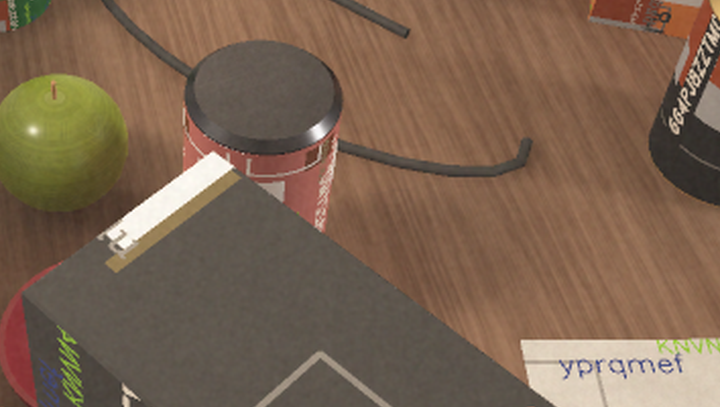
Looking at the point at (x=72, y=389) and the point at (x=643, y=72), what sits nearer the lens is the point at (x=72, y=389).
The point at (x=247, y=328) lies at roughly 10 in from the camera.
Along the camera's viewing axis, the point at (x=478, y=202) is 27 in out.
The distance between the lens and the point at (x=9, y=314) is 22 in.
